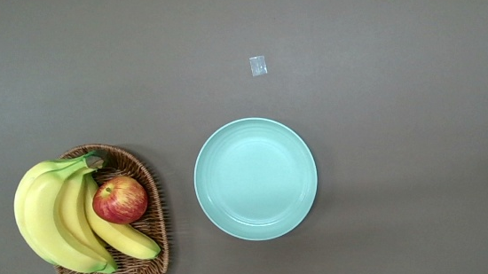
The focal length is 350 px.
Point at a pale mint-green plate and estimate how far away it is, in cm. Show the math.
Position in the image: (255, 178)
Edges: (193, 179), (317, 179)
Size in pixels = 317 - 193 = 124 px
Real size ≈ 19.9 cm
Distance = focal length · real size / size in pixels = 350 · 19.9 / 124 = 56.2 cm
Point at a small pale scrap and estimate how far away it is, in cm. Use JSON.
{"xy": [258, 65], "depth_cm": 55.2}
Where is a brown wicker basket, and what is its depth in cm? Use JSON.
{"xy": [153, 205], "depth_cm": 56.7}
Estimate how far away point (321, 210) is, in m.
0.568
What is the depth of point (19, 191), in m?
0.480
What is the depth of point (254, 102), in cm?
55.9
